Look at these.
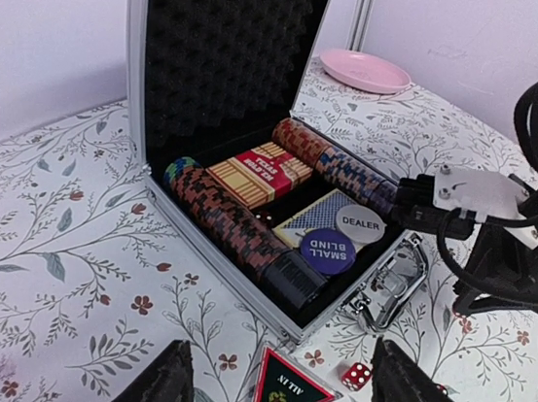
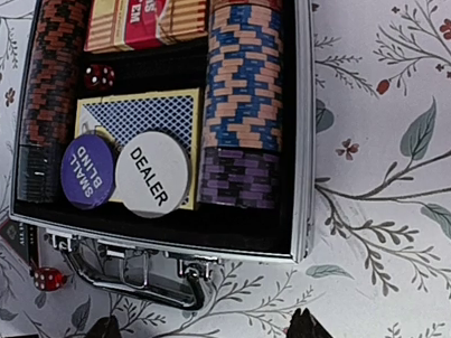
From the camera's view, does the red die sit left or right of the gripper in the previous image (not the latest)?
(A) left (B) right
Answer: B
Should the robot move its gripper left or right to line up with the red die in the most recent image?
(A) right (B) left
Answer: B
